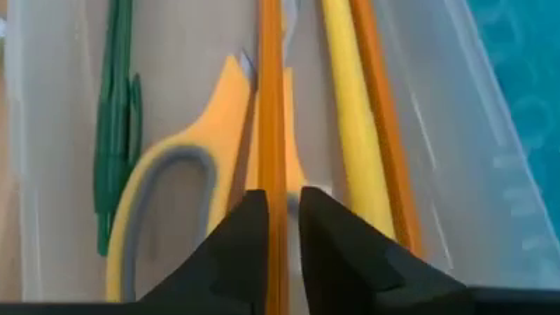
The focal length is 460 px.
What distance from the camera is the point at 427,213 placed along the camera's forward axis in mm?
161

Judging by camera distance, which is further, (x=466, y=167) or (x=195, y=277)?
(x=466, y=167)

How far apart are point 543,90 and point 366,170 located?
0.286ft

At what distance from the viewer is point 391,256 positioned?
0.238 ft

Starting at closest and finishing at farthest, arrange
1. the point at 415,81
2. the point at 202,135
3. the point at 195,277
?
the point at 195,277 < the point at 202,135 < the point at 415,81

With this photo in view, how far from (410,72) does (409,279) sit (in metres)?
0.123

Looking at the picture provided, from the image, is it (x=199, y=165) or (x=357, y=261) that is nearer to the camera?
(x=357, y=261)

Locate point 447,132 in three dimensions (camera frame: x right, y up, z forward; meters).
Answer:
(0.060, 0.009, 0.169)

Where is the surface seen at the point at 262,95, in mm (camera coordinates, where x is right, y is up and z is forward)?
(-6, 21, 153)

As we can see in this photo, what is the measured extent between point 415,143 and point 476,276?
0.158 ft

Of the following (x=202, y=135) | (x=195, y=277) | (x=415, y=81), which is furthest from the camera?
(x=415, y=81)

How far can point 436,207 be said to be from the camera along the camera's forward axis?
16.2 centimetres

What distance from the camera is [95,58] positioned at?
16.6 centimetres

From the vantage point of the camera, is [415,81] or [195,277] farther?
[415,81]

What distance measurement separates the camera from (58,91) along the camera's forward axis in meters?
0.161

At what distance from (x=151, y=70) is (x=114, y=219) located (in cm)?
5.8

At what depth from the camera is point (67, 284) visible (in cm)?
14.3

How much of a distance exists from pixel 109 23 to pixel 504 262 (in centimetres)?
16.4

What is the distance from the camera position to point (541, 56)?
18.5 cm

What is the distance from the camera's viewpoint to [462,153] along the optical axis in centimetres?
16.7

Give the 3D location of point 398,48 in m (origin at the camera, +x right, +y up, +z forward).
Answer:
(0.045, 0.042, 0.176)

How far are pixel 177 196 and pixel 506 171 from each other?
0.115m

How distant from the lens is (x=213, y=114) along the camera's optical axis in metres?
0.149
